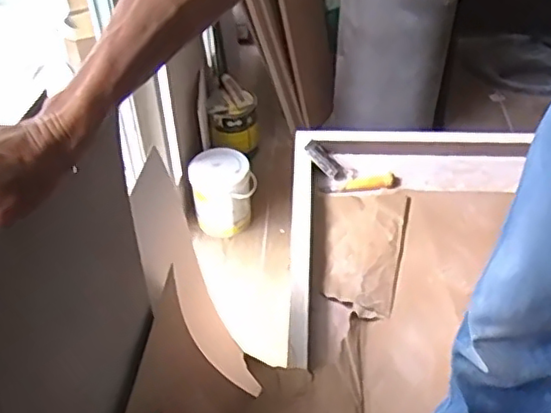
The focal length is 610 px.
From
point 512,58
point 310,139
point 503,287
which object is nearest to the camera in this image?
point 503,287

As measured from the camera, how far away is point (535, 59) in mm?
2317

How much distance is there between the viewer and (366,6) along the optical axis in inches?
66.85

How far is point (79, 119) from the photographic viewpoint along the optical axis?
0.423 m

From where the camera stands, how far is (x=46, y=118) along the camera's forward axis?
425 mm

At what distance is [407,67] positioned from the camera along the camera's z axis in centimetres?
178.4

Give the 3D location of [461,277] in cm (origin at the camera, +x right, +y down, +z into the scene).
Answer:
(37.4, 14.3, 127.1)

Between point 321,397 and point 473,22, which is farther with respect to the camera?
point 473,22

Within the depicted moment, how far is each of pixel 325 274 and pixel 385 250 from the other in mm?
144

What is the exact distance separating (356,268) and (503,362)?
0.578 meters

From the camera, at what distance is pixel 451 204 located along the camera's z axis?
4.532 ft

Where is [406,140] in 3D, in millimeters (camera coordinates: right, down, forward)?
(311, -159, 1481)

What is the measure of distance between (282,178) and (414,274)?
2.646ft

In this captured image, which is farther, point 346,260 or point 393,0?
point 393,0

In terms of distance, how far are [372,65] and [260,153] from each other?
0.466 meters

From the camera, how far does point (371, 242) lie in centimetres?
129.3

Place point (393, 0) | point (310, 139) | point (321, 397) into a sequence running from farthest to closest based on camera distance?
point (393, 0) > point (310, 139) > point (321, 397)

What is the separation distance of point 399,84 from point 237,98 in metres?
0.500

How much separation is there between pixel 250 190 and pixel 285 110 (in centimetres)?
50.4

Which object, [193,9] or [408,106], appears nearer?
[193,9]

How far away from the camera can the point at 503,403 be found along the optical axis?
73.9 cm

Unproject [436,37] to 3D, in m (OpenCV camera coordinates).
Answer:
(0.459, -0.487, 1.775)

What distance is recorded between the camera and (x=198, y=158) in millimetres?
1714
